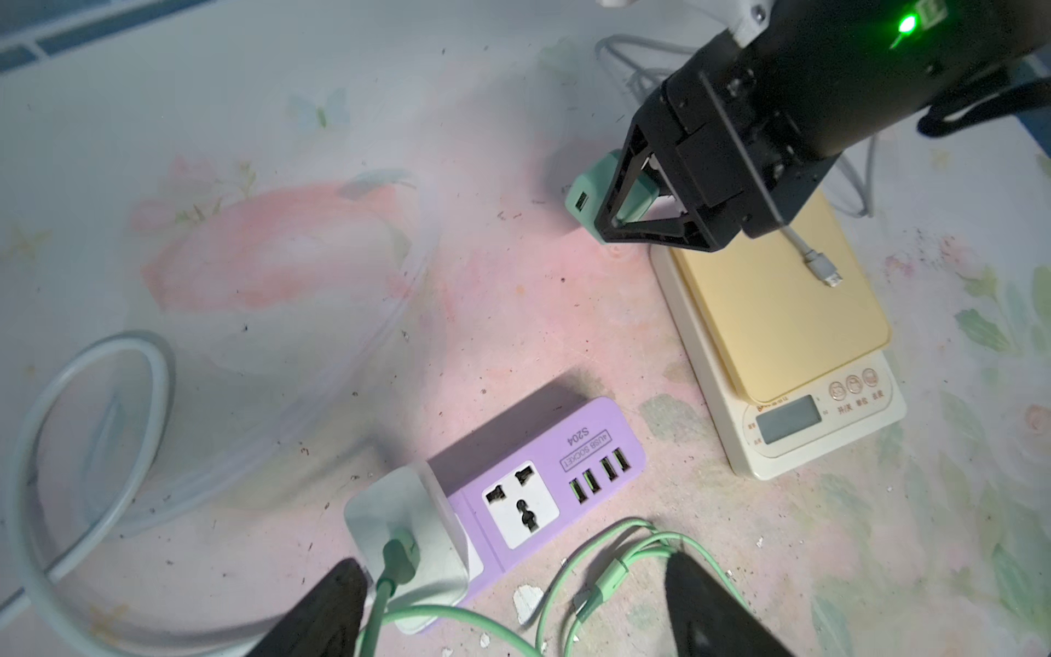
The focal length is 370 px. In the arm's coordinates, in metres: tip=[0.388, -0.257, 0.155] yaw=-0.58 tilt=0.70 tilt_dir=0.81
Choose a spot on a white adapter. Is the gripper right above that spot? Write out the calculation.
White adapter: pixel (431, 513)
Going straight down, the gripper lands at: (484, 496)
Gap right in the picture ≈ -0.025 m
Gap up in the picture ≈ 0.002 m
Picture right, in the arm's axes = (cos(yaw), sin(yaw)) = (cos(-0.58), sin(-0.58)) = (0.836, -0.548)
Picture up, in the arm's axes = (-sin(yaw), cos(yaw)) = (0.548, 0.836)
Move = gap right * picture right + gap up * picture up = -0.025 * (0.836, -0.548) + 0.002 * (0.548, 0.836) = (-0.020, 0.015) m
Goal = tip + move = (0.388, -0.257) + (-0.020, 0.015) = (0.368, -0.242) m
Length of the move = sqrt((-0.020)^2 + 0.015^2) = 0.025 m
Lined up (within 0.02 m)? 0.025 >= 0.02, so no
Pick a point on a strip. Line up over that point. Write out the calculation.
Strip: pixel (541, 483)
Going straight down, the gripper lands at: (484, 496)
Gap right in the picture ≈ 0.032 m
Gap up in the picture ≈ 0.006 m
Picture right, in the arm's axes = (cos(yaw), sin(yaw)) = (cos(-0.58), sin(-0.58)) = (0.836, -0.548)
Picture up, in the arm's axes = (-sin(yaw), cos(yaw)) = (0.548, 0.836)
Move = gap right * picture right + gap up * picture up = 0.032 * (0.836, -0.548) + 0.006 * (0.548, 0.836) = (0.030, -0.013) m
Goal = tip + move = (0.388, -0.257) + (0.030, -0.013) = (0.418, -0.270) m
Length of the move = sqrt(0.030^2 + (-0.013)^2) = 0.033 m
Already lined up (within 0.02 m)? 0.033 >= 0.02, so no
